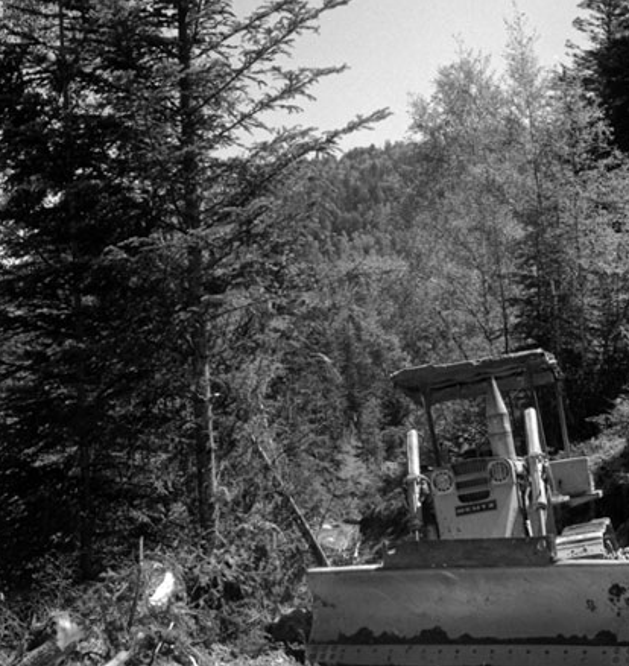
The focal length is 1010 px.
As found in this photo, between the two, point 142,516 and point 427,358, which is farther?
point 427,358

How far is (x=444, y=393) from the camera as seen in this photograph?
31.9 feet

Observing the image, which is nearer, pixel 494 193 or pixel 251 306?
pixel 251 306

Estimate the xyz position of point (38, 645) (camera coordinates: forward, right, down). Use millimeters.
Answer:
(7490, -2020, 2292)

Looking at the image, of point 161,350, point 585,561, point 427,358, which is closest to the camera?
point 585,561

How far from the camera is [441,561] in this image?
8.58 metres

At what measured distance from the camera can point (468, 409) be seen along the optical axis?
46.5 ft

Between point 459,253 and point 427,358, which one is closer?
point 459,253

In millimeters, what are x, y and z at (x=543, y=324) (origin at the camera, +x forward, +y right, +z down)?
(21269, 4860, -178)

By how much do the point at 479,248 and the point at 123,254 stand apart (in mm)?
14953

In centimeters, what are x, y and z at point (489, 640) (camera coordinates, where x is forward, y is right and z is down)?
(837, 147, 258)

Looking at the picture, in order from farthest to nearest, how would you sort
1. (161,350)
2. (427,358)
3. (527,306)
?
(427,358) → (527,306) → (161,350)

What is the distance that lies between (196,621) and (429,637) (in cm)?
212

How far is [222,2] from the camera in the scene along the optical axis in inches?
445

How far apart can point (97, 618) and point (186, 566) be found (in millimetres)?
1419

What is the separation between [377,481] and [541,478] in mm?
17163

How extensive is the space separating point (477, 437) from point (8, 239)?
7.32 meters

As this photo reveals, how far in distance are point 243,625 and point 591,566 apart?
331 cm

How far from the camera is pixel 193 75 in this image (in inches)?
424

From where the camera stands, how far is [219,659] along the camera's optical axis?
29.2 ft

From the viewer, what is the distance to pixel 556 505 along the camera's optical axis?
9786 mm

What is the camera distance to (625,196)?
19.7 meters

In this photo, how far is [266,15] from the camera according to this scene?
435 inches
